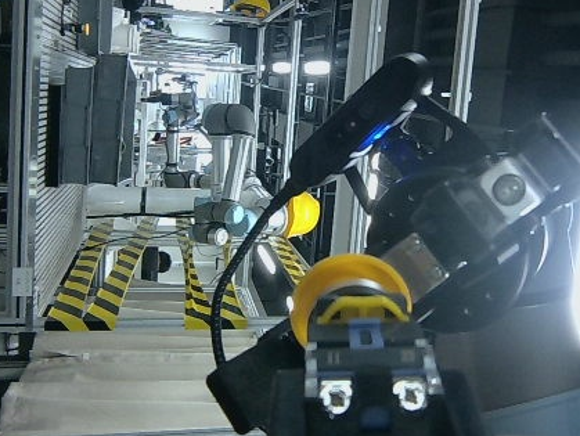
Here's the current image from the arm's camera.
Looking at this photo, what's the depth of pixel <140, 389>, in centimetres? Answer in JSON.
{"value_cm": 206.1}
Does pixel <101, 374> or pixel <259, 396> sit farther from the camera? Answer in JSON.
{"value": "pixel <101, 374>"}
Camera-wise, pixel <110, 371> or pixel <363, 144>, which is closer? Answer in JSON.
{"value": "pixel <363, 144>"}
In this picture, how far from the camera is pixel <396, 86>, in centimetres? Answer in JSON.
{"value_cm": 31.2}
